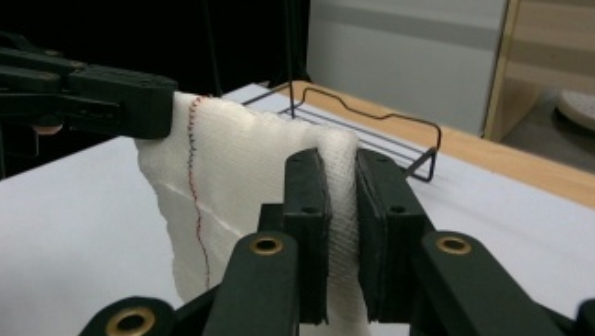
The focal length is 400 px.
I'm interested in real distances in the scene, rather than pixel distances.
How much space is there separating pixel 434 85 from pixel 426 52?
0.13m

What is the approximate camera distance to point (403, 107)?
1670 mm

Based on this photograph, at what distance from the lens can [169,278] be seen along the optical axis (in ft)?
1.07

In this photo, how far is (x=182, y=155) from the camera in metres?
0.17

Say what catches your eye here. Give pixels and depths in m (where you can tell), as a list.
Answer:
- wire rack (364,133)
- cloth (235,175): 0.146 m

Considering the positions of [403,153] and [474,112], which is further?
[474,112]

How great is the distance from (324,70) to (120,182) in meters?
1.56

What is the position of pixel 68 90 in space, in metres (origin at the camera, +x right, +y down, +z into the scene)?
(-0.090, -0.030, 0.156)

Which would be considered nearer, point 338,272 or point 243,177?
point 338,272

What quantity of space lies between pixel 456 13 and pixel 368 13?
368 mm

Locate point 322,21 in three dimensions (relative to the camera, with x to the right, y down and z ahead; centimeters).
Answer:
(11.2, -66.0, 176.7)

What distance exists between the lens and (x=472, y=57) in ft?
4.49

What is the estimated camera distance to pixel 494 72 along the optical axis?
1.36 metres

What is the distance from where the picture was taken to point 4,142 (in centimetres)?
18.1

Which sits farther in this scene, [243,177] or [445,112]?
[445,112]

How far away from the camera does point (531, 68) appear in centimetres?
128.7

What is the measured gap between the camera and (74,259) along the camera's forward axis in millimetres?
351

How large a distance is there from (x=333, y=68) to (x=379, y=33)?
0.32 m
